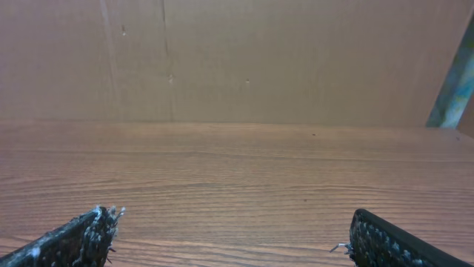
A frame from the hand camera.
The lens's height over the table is 10 in.
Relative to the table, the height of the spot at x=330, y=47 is 8 in.
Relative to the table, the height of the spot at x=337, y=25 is 9 in.
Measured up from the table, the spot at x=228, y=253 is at 0 in.
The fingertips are 7 in off the table.
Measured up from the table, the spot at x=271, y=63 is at 6 in.
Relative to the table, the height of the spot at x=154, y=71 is 5 in.
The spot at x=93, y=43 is 8 in above the table.
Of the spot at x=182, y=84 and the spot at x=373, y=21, the spot at x=373, y=21 is higher.
